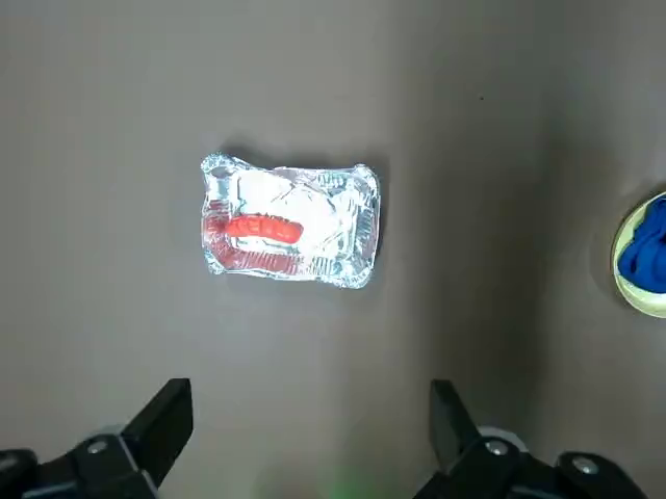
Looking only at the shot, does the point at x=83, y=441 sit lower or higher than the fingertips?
lower
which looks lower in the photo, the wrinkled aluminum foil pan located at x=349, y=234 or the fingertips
the fingertips
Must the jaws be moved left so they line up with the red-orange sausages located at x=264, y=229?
yep
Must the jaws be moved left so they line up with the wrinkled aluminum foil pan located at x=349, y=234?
nope
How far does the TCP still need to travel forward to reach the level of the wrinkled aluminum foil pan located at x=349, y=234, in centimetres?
approximately 39.2 centimetres
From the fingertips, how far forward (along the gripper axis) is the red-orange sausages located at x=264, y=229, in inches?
approximately 15.4 inches
